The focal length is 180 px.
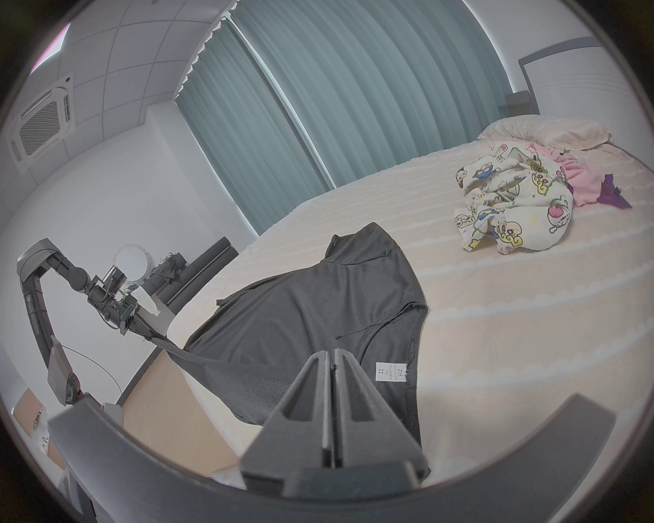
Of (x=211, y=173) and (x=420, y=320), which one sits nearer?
(x=420, y=320)

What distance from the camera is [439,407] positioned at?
94mm

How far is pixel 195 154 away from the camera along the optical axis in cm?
192.6

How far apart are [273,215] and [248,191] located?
467 millimetres

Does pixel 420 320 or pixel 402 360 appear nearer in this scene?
pixel 402 360

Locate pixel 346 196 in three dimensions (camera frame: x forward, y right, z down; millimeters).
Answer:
(931, 111, -355)

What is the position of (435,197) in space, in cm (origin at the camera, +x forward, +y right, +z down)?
(41.9, 29.5, -17.5)

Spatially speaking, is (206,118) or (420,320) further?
(206,118)

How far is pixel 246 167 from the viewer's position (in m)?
1.92

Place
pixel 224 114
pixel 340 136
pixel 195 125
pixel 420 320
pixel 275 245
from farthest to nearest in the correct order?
pixel 195 125 → pixel 224 114 → pixel 340 136 → pixel 275 245 → pixel 420 320

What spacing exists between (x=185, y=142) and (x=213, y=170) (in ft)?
2.03

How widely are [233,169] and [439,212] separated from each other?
2.50 meters

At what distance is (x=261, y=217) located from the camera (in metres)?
2.42

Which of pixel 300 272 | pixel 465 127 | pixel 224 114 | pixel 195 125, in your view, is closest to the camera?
pixel 300 272

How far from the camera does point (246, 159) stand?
1.85m

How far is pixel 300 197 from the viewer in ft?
6.41

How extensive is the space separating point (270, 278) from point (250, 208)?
7.537 ft

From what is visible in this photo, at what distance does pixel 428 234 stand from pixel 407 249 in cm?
5.5

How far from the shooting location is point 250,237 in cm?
258.4

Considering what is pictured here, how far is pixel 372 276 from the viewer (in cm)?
27.0

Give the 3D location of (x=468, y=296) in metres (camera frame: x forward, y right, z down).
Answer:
(0.160, 0.156, 0.038)

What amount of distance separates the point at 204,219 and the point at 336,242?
246.2 cm

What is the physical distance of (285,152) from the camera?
5.388 feet
